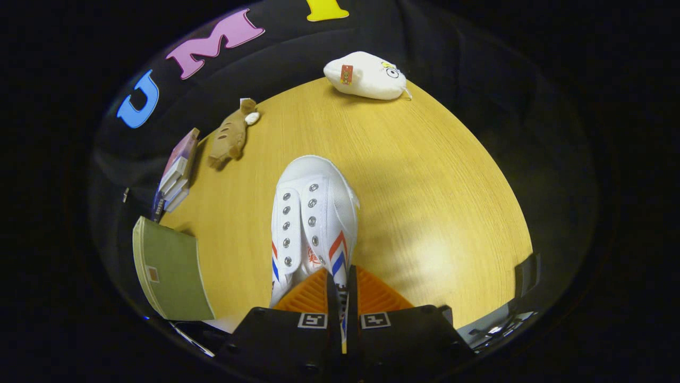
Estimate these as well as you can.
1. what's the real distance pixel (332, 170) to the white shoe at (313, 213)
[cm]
I get 5.0 centimeters.
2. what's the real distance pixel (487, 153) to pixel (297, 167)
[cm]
I get 30.7 centimeters.
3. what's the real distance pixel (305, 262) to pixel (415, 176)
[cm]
I get 20.1 centimeters.
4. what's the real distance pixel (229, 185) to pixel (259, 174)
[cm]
I get 9.9 centimeters.
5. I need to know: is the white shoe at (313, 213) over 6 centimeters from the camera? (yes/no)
Yes.
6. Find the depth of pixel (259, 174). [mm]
336 millimeters, roughly.
